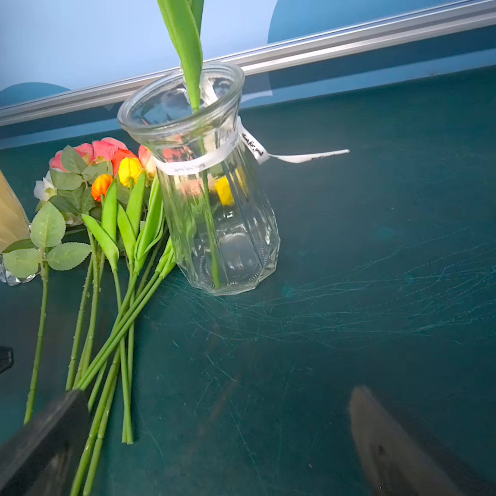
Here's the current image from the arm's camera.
(1) The green stem at (44, 265), relative to the gripper: left side or right side?
Solution: Left
(2) Would a 20 inches advance of the TCP along its approach vector fall short of the green stem at (44, 265)?
Solution: No
